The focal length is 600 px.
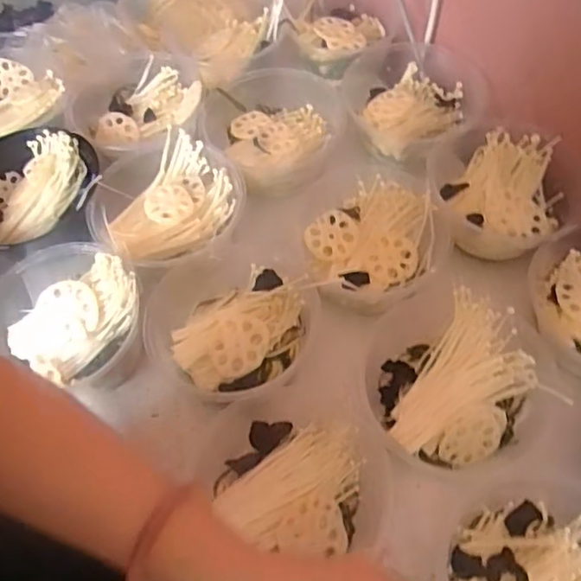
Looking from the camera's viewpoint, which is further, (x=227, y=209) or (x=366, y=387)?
(x=227, y=209)

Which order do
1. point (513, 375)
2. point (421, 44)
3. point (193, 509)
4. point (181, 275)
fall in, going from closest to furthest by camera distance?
point (193, 509)
point (513, 375)
point (181, 275)
point (421, 44)

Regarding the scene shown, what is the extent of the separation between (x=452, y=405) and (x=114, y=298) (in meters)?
0.332

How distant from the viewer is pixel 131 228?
0.653 m

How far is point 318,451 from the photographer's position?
1.697ft

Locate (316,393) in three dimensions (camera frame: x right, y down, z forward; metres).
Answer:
(0.024, 0.099, 0.574)

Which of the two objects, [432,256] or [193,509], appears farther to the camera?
[432,256]

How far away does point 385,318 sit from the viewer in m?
0.591

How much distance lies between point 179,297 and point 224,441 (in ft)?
0.500

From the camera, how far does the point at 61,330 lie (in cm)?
59.1

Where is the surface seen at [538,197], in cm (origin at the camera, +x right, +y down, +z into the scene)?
(26.5, -10.0, 64.3)

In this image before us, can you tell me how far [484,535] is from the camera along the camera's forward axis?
48.5 centimetres

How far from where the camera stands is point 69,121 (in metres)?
0.753

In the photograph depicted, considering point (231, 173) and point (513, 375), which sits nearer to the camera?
point (513, 375)

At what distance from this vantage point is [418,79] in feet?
2.538

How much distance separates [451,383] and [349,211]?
0.210 metres

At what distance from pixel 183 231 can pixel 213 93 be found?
20.8 centimetres

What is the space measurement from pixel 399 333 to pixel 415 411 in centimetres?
8.5

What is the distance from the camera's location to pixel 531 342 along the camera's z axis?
0.542 metres

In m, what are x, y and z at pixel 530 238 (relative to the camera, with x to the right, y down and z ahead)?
(0.247, -0.054, 0.618)

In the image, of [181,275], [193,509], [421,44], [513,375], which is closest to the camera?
[193,509]

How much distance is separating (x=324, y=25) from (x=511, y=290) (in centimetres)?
44.2

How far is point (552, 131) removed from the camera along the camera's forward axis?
649 mm
